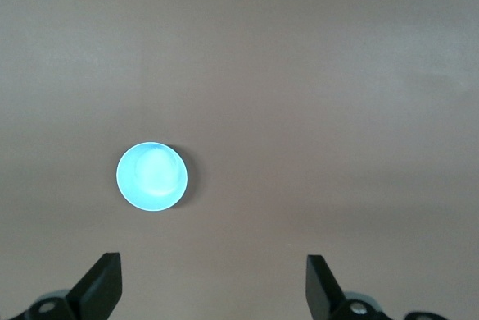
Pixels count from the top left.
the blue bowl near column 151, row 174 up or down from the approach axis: down
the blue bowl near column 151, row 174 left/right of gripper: left
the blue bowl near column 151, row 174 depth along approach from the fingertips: 0.412 m
